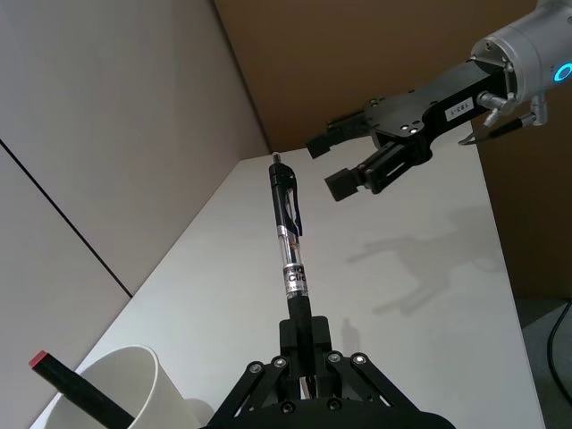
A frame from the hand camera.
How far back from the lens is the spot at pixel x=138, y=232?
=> 55.7 centimeters
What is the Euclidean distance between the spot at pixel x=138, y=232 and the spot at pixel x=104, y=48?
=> 28.2 centimeters
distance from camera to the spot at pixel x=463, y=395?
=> 28.5 centimeters
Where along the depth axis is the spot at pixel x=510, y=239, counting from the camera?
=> 89.0 centimeters
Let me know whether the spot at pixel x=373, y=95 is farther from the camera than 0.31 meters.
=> Yes
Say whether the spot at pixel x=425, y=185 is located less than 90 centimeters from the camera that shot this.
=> Yes
